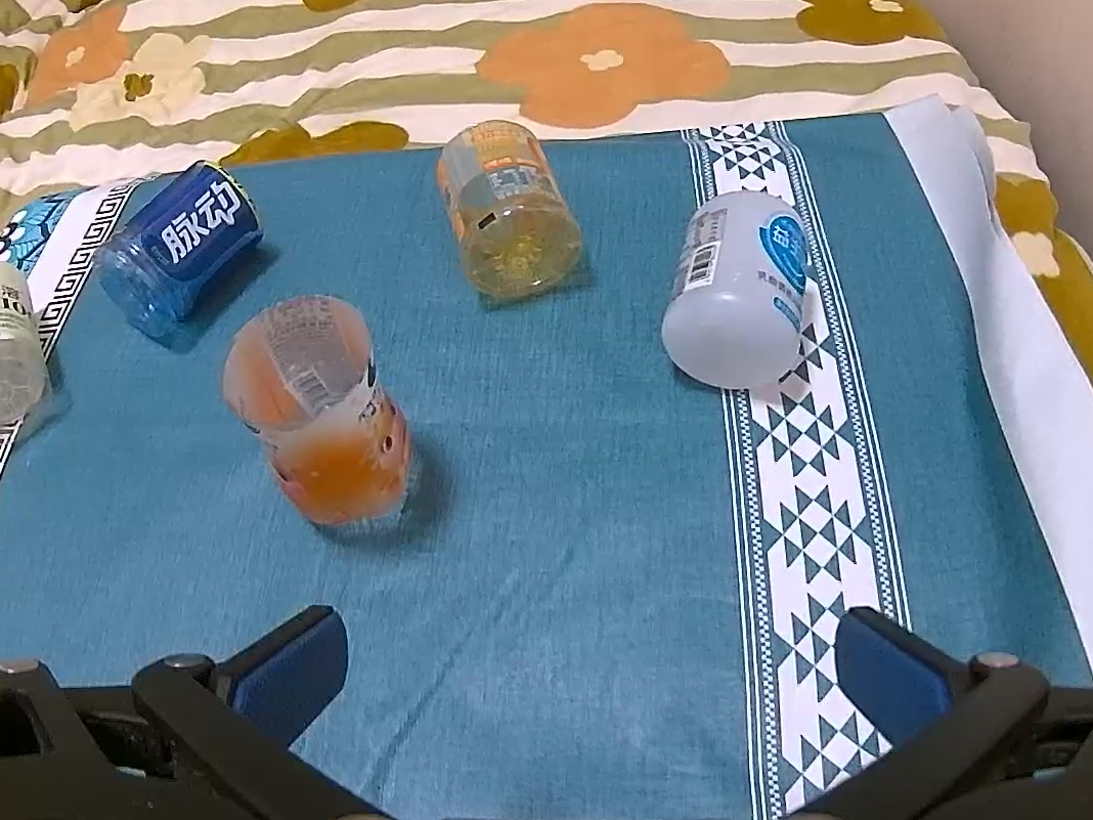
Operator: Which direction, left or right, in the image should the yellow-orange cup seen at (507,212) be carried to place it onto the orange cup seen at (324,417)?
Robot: Left
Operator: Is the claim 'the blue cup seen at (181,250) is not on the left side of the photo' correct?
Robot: No
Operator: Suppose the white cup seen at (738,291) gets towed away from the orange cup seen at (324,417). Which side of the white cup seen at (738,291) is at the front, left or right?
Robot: Right
